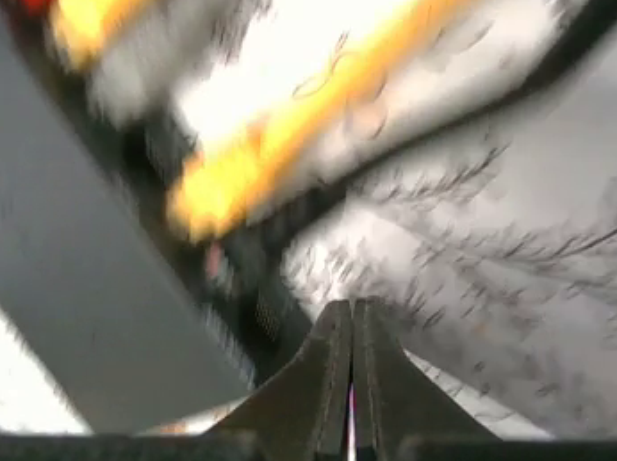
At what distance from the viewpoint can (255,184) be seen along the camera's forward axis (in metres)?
0.140

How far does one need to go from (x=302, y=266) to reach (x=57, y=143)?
0.192 feet

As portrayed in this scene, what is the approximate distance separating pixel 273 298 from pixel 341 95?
5.4 cm

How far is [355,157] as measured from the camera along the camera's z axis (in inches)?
5.20

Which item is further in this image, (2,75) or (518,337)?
(2,75)

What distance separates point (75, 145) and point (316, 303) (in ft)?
0.203

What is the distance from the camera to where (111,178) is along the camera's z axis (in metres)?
0.150

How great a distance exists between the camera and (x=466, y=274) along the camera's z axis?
12.8 centimetres

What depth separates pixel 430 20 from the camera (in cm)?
10.8

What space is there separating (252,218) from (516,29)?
0.237ft

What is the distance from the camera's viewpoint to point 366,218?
13.8 cm

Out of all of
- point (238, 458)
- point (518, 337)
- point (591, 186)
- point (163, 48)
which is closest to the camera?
point (238, 458)

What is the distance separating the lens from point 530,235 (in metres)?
0.115

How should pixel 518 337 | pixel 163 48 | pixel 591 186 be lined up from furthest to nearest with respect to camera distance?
pixel 163 48, pixel 518 337, pixel 591 186

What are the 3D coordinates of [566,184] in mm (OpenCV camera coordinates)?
(40, -7, 107)

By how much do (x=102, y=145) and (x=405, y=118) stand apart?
0.221ft

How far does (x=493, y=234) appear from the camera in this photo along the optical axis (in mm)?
120

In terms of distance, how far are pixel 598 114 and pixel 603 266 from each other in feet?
0.084

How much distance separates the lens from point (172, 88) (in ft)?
0.516

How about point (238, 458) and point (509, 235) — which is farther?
point (509, 235)

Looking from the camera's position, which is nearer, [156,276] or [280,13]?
[280,13]

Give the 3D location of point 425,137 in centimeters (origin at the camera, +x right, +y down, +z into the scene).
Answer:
(2.0, -1.6, 12.0)

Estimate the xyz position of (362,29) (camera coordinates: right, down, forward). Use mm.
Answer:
(9, -34, 118)
